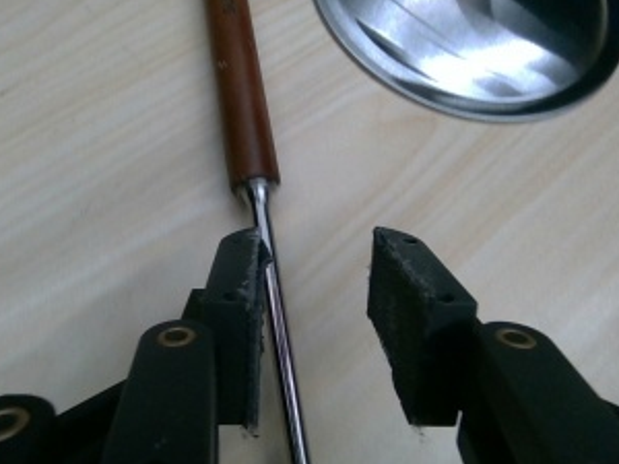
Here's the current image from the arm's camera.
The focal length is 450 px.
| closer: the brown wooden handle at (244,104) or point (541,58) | The brown wooden handle at (244,104). |
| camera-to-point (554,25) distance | 20.6 cm. |
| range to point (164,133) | 16.4 cm. |
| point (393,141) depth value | 17.9 cm. |
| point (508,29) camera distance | 20.1 cm. |
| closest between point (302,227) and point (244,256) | Point (244,256). |
